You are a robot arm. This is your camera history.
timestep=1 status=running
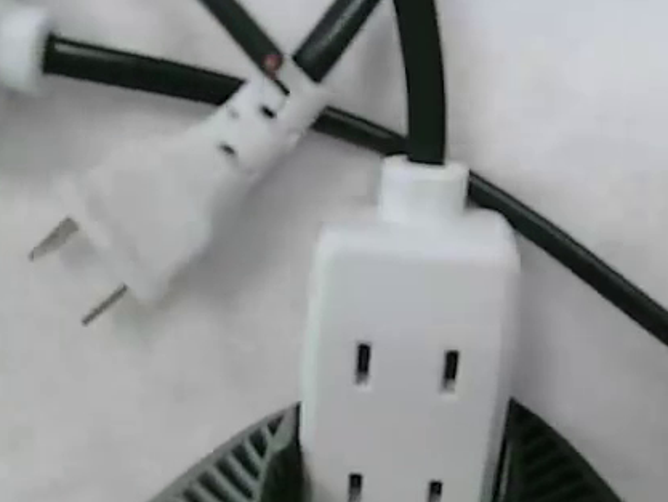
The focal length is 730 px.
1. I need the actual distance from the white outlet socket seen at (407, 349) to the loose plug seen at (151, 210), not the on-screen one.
About 4.1 cm, straight-line.
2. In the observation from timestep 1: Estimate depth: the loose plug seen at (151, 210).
10.5 cm, roughly.
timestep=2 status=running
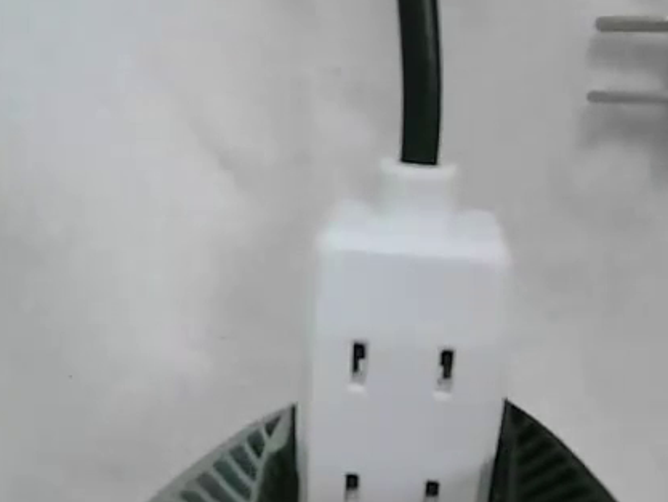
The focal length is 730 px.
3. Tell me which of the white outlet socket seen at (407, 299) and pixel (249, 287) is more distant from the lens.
Pixel (249, 287) is more distant.
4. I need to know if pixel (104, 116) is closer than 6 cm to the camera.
No
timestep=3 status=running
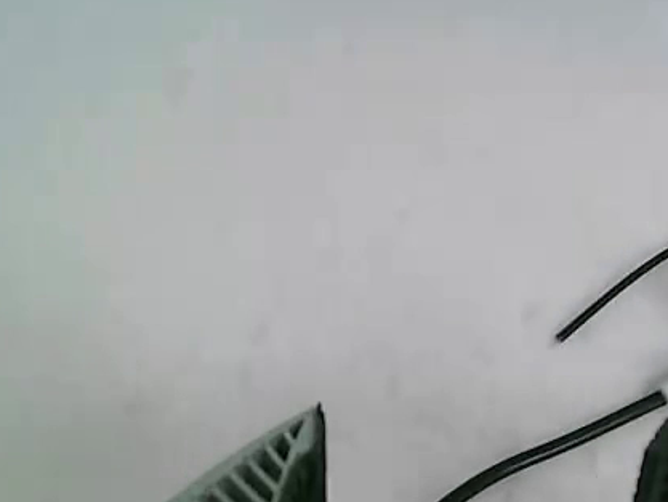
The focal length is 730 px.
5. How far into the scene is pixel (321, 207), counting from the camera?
Around 25.7 cm.
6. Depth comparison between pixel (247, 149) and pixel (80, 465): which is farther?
That's pixel (247, 149).
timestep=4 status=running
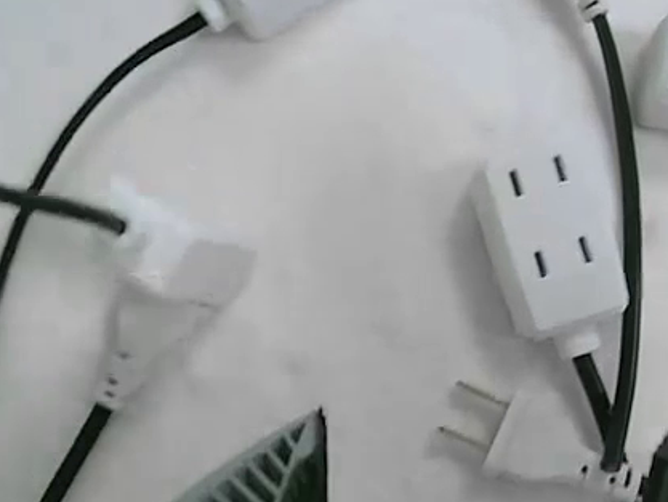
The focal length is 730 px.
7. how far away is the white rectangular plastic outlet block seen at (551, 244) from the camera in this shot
It's about 17.2 cm away.
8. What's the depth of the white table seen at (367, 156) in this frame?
Somewhere near 18.3 cm.
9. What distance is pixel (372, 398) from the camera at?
Pixel (372, 398) sits about 18.0 cm away.
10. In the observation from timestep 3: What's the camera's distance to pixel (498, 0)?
29.3 cm from the camera.
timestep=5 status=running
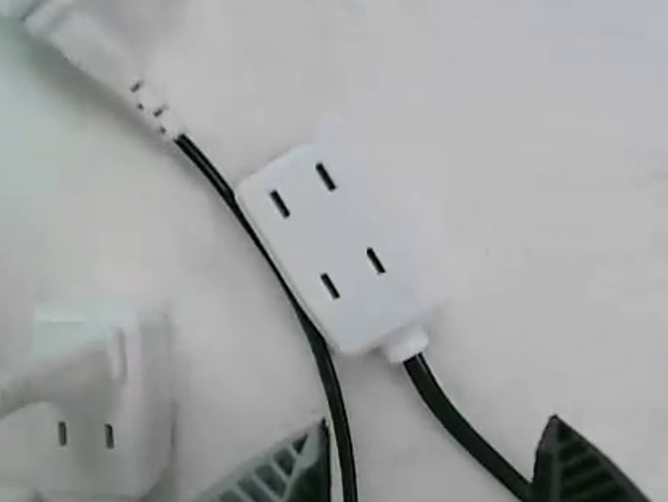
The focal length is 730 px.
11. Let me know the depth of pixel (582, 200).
About 15.0 cm from the camera.
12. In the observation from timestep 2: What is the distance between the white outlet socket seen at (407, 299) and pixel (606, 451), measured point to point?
I'd say 6.2 cm.
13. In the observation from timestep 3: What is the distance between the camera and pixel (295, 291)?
Roughly 24.3 cm from the viewpoint.
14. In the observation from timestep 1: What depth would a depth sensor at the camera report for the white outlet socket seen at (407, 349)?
Maybe 10.1 cm.
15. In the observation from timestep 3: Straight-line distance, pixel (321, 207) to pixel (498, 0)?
The distance is about 11.5 cm.
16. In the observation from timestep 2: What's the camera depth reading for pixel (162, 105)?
Close to 13.6 cm.
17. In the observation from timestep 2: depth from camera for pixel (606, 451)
Its depth is about 13.4 cm.
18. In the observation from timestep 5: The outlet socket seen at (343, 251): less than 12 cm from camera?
No
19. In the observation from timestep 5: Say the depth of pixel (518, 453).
About 16.8 cm.
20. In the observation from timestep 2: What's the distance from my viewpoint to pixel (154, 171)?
The depth is 13.9 cm.
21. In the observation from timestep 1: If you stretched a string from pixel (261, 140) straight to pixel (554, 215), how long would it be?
4.4 cm or so.
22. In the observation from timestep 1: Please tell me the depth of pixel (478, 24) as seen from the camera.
It's 9.7 cm away.
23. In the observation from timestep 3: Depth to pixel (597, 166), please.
It's 25.5 cm away.
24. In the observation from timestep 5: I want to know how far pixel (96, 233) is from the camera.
About 15.8 cm.
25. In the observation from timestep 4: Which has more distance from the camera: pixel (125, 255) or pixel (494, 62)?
That would be pixel (494, 62).
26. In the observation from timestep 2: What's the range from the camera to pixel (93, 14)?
13.5 cm or so.
